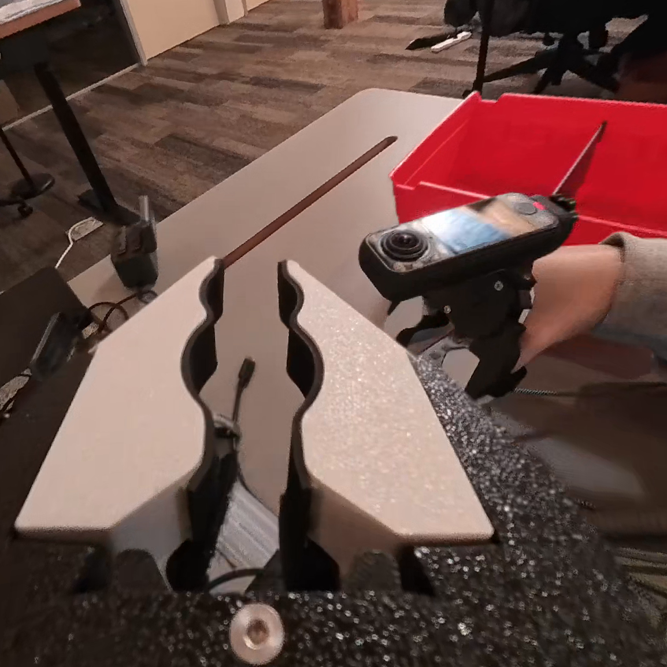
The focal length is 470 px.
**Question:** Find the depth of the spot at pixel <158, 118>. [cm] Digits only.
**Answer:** 278.2

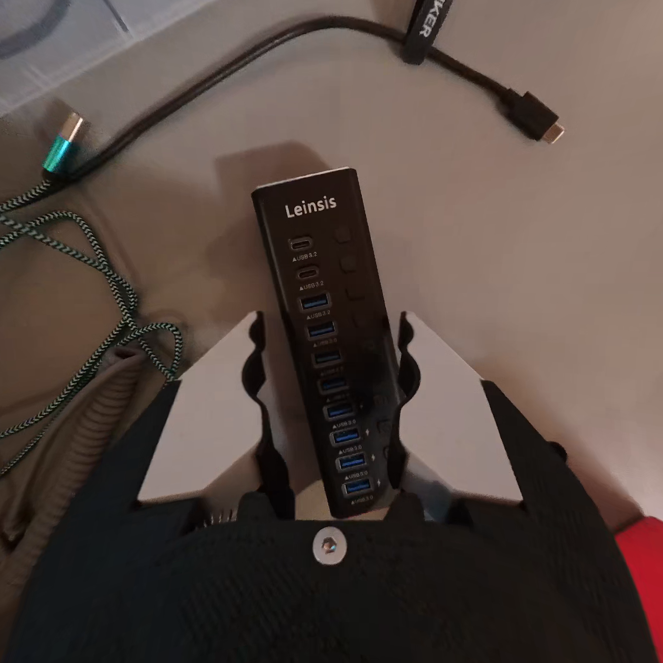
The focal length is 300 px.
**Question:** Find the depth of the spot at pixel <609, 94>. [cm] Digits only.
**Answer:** 16.5

